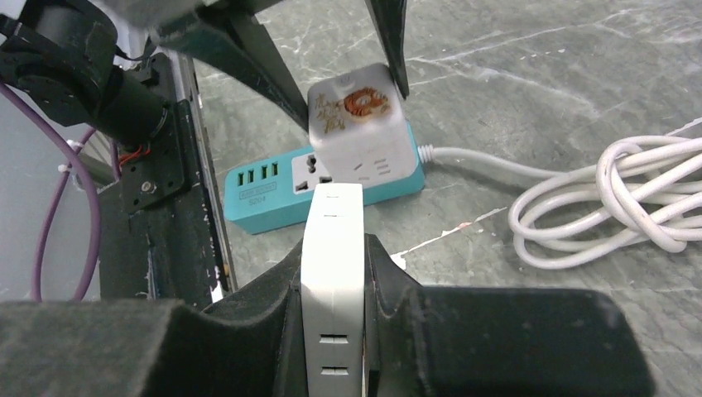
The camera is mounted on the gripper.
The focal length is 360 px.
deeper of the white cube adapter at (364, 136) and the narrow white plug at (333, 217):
white cube adapter
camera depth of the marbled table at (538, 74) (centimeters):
29.1
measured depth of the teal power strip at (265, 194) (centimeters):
28.4
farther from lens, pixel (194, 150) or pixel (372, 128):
pixel (194, 150)
